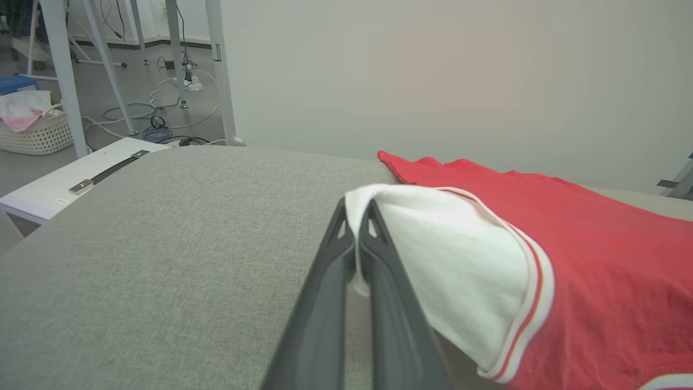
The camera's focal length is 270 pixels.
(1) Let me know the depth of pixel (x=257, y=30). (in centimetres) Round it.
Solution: about 52 centimeters
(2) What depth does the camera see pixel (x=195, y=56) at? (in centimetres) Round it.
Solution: about 230 centimeters
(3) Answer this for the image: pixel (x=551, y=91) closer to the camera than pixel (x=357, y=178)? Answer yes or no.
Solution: no
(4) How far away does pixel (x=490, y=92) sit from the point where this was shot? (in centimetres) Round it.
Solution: about 57 centimeters
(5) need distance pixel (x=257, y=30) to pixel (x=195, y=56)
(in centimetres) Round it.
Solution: about 228 centimeters
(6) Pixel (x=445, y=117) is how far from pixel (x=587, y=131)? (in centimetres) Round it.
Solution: about 32 centimeters
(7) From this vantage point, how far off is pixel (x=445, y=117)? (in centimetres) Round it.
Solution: about 60 centimeters
